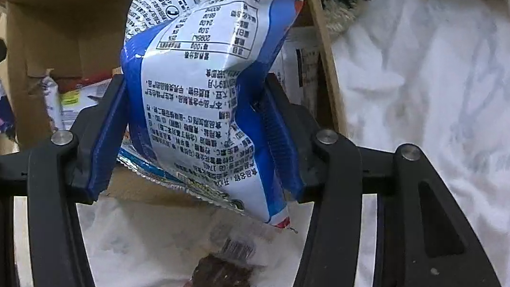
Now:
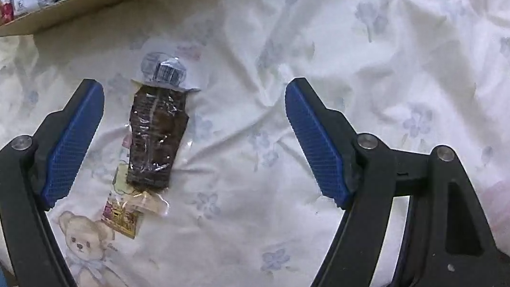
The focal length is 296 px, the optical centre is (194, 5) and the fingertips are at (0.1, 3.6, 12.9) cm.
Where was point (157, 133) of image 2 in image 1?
out of view
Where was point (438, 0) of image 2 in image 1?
[509, 210]
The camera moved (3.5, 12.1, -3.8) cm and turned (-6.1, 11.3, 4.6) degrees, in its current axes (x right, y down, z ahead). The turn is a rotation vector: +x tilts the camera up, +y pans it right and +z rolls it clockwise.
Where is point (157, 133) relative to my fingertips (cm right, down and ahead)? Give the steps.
Same point in image 1: out of view, so can't triangulate
Depth by eye: about 22.2 cm
Right of the camera: about -3.0 cm
Down from the camera: about 10.3 cm
From the fingertips = (right, down, depth) - fingertips = (-3.0, 10.3, 22.2) - (0.1, 3.6, 12.9) = (-3.1, 6.7, 9.3) cm
Between the fingers? no
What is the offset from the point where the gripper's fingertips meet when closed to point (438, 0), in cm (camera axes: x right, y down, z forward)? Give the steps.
Same point in image 1: (509, 210)
Lens distortion: too large to triangulate
Depth by eye: about 16.2 cm
Right of the camera: about 17.9 cm
Down from the camera: about -0.4 cm
From the fingertips = (right, down, depth) - fingertips = (17.9, -0.4, 16.2) - (0.1, 3.6, 12.9) = (17.8, -4.0, 3.3) cm
Between the fingers? no
